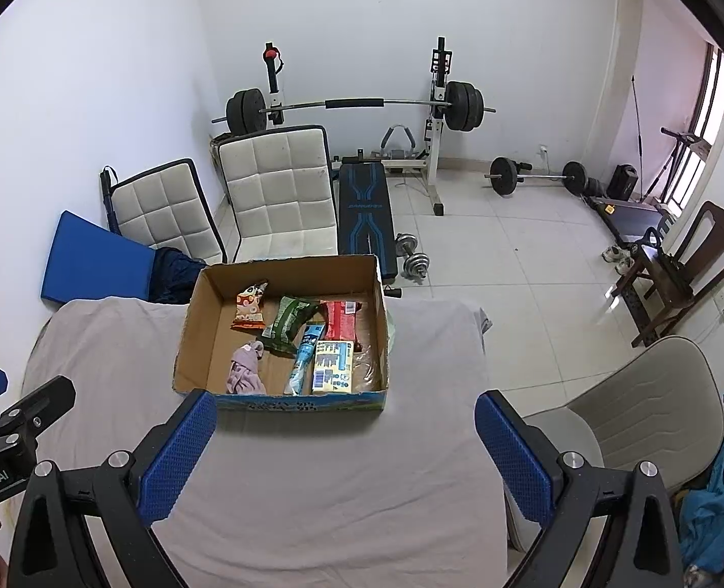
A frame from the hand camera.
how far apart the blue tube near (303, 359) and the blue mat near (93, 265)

It comes to 0.800 m.

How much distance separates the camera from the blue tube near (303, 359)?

The blue tube near (303, 359) sits about 0.506 m away.

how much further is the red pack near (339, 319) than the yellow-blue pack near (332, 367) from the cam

It's 0.072 m farther away.

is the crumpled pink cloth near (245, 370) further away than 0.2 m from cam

Yes

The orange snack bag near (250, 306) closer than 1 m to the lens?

Yes

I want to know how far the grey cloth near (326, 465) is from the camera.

0.423 m from the camera.

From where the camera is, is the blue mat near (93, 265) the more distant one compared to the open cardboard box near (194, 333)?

Yes

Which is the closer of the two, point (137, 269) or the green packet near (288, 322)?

Closer: the green packet near (288, 322)

